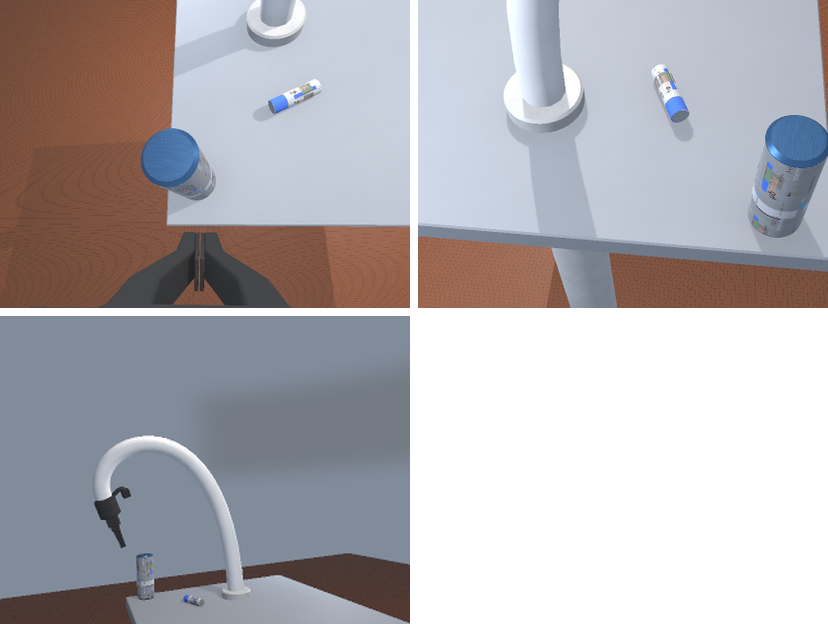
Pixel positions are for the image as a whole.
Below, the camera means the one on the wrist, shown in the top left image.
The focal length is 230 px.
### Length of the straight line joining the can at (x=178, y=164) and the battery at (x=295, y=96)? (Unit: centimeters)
20.9 centimeters

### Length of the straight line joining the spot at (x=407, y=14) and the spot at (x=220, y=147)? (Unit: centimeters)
34.2 centimeters

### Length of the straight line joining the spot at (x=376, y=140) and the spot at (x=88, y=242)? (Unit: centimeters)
139.1 centimeters

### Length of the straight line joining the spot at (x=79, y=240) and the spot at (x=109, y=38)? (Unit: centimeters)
135.4 centimeters

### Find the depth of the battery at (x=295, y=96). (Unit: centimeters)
31.6 centimeters

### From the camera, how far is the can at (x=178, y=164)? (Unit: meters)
0.195 meters

